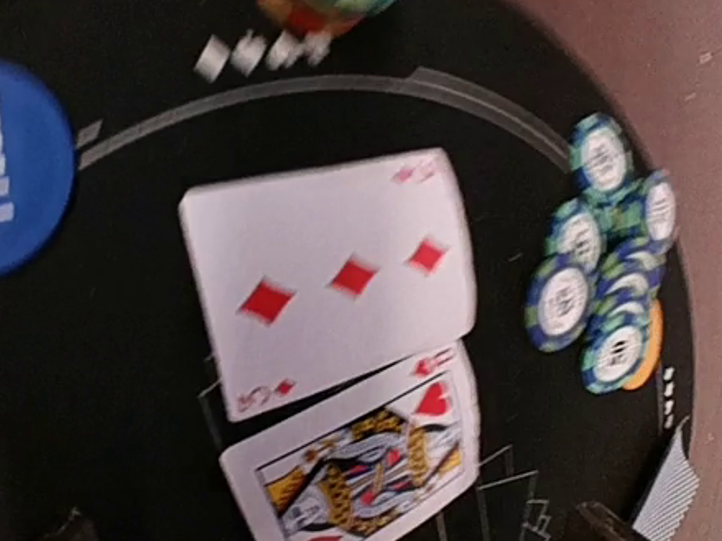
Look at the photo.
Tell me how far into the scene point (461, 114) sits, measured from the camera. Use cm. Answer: Approx. 18cm.
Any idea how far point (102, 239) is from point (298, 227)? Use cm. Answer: Approx. 5cm.
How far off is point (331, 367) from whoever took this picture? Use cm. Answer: Approx. 16cm.
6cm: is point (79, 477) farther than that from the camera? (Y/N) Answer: Y.
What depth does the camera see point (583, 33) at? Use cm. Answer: Approx. 23cm.
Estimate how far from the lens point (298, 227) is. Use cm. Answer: Approx. 15cm.
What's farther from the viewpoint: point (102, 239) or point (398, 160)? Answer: Point (398, 160).
